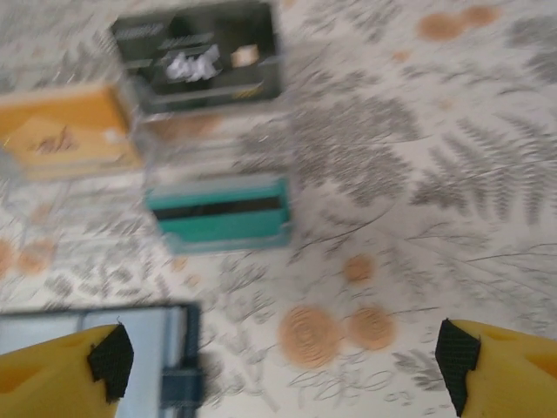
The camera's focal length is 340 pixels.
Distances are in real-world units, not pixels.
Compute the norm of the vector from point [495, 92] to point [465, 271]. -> Approx. 161 mm
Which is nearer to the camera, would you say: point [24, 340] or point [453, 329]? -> Point [453, 329]
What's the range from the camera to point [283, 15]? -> Approx. 354 mm
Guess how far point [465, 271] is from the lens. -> Approx. 225 mm
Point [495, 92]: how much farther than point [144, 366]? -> Approx. 71 mm
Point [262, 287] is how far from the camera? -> Approx. 236 mm
